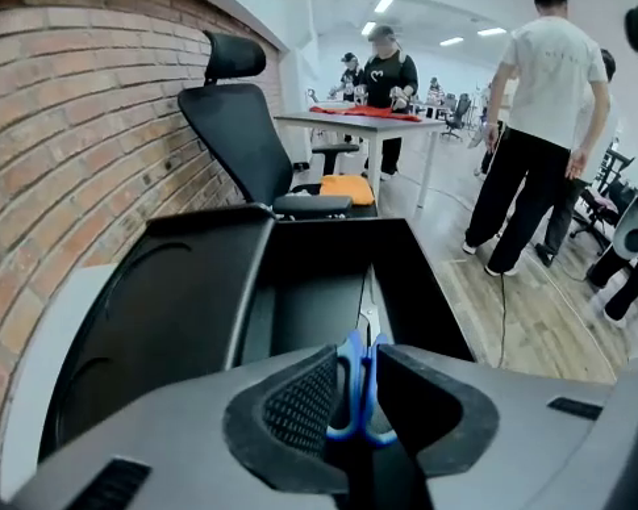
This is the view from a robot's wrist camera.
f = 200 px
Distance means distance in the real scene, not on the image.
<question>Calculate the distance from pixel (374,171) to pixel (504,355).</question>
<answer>About 47.8 inches.</answer>
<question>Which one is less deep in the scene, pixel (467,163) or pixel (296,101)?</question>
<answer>Pixel (296,101).</answer>
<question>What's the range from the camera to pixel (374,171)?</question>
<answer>About 39.9 inches.</answer>
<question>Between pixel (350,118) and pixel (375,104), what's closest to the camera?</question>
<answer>Pixel (350,118).</answer>
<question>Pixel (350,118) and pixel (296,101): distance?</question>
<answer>About 55.7 inches.</answer>
